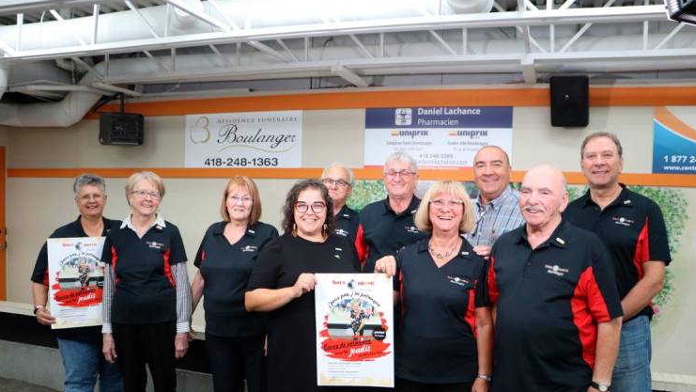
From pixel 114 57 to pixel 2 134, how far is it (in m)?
2.60

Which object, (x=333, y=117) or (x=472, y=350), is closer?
(x=472, y=350)

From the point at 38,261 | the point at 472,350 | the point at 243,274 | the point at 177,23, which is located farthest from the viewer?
the point at 177,23

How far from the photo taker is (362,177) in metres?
5.50

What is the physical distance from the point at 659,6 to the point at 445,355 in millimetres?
2489

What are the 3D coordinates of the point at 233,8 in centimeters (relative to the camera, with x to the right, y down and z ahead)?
(-90, -147, 397)

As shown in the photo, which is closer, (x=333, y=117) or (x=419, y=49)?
(x=419, y=49)

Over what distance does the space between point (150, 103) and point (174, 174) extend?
3.14 ft

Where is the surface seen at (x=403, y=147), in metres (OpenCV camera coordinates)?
(0.59, -0.52, 5.31)

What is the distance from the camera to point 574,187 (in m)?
4.87

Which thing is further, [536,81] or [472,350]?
[536,81]

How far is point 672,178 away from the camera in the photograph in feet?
15.2

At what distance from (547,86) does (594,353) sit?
361 cm

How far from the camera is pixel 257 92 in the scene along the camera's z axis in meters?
5.83

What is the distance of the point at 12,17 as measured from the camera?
5.60 meters

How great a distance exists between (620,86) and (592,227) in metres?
3.04

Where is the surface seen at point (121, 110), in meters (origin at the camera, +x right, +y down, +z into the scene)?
(-2.82, -1.06, 6.29)

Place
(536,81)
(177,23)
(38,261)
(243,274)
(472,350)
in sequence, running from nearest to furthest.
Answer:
(472,350) → (243,274) → (38,261) → (177,23) → (536,81)

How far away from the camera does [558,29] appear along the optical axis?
14.9 ft

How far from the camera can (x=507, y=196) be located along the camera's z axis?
2.51 metres

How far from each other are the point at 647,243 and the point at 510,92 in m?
3.07

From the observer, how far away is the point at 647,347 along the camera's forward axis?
227 centimetres

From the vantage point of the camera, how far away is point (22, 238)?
23.2ft
